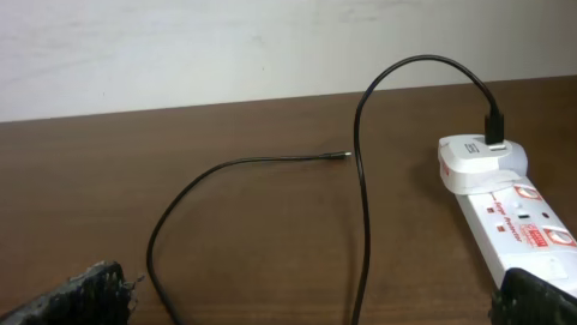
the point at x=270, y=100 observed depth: 0.626 meters.
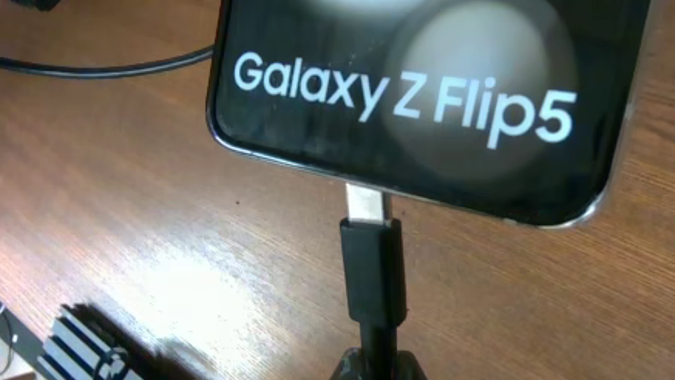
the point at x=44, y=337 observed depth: 0.547 meters.
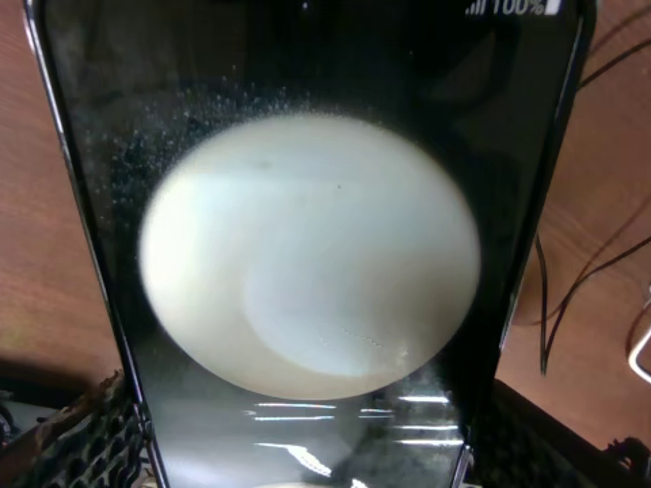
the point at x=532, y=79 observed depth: 0.066 meters.
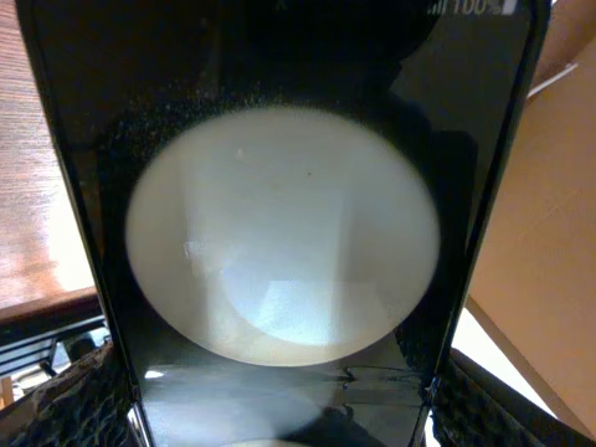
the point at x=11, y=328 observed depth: 0.326 meters.
